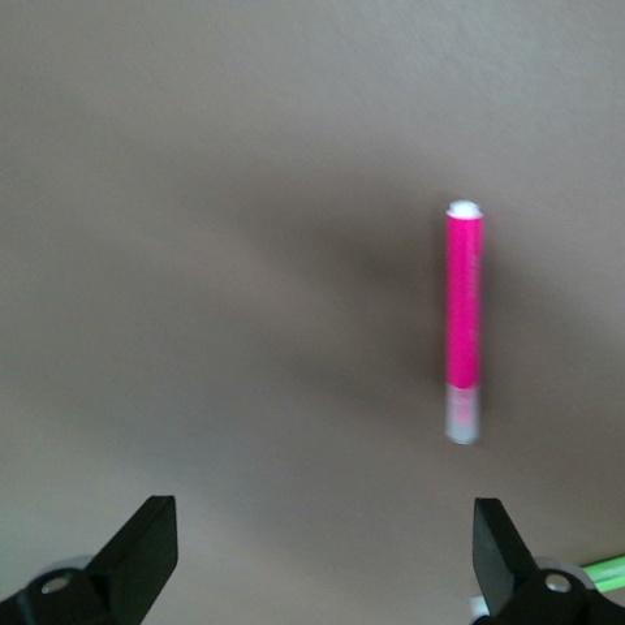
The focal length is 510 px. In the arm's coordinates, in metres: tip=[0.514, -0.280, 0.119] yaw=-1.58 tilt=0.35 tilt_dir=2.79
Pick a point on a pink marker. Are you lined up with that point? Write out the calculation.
Pink marker: at (462, 319)
Where the gripper would land: (365, 341)
Offset right in the image ≈ 0.051 m
Offset up in the image ≈ 0.017 m
Image right, in the arm's axes = (cos(yaw), sin(yaw)) = (cos(-1.58), sin(-1.58)) = (-0.009, -1.000)
Image up, in the arm's axes = (-sin(yaw), cos(yaw)) = (1.000, -0.009)
Move = offset right × image right + offset up × image up = 0.051 × (-0.009, -1.000) + 0.017 × (1.000, -0.009) = (0.017, -0.051) m
New position = tip + move = (0.514, -0.280) + (0.017, -0.051) = (0.531, -0.331) m
Length of the move = √(0.017² + (-0.051)²) = 0.054 m
Lined up (within 0.02 m)? 0.054 ≥ 0.02, so no
